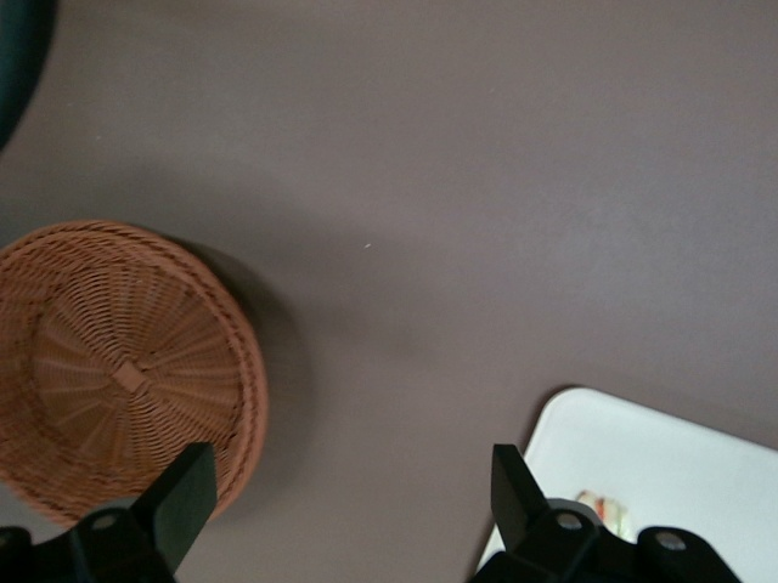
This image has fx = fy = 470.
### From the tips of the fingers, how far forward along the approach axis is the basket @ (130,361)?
275 mm.

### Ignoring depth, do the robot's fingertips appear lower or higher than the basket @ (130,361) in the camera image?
The robot's fingertips are lower in the camera image.

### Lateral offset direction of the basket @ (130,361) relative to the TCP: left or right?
My answer: left.

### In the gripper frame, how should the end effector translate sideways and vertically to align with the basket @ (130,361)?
Shift 233 mm left and 54 mm down.

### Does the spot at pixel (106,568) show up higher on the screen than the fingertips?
No.

